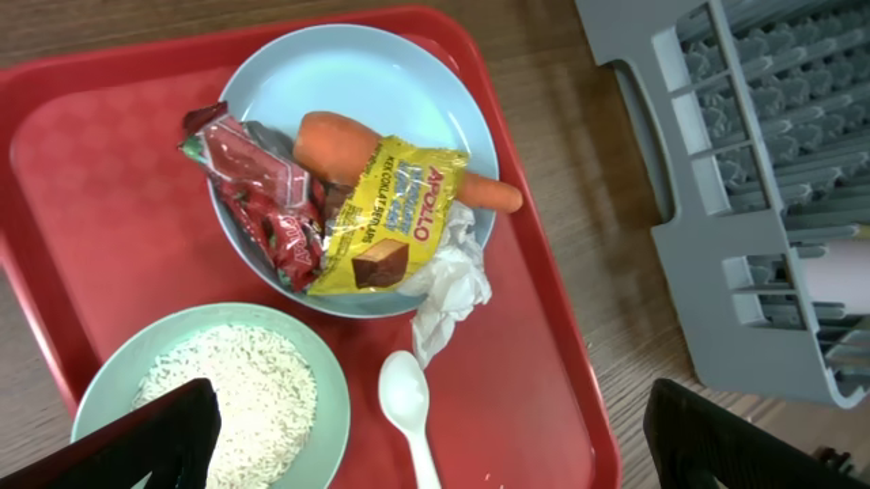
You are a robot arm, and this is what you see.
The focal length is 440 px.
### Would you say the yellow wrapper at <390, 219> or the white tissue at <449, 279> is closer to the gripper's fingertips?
The yellow wrapper

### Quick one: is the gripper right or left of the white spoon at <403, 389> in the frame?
Right

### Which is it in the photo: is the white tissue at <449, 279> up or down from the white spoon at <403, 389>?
Up

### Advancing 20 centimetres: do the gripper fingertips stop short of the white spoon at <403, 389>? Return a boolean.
False

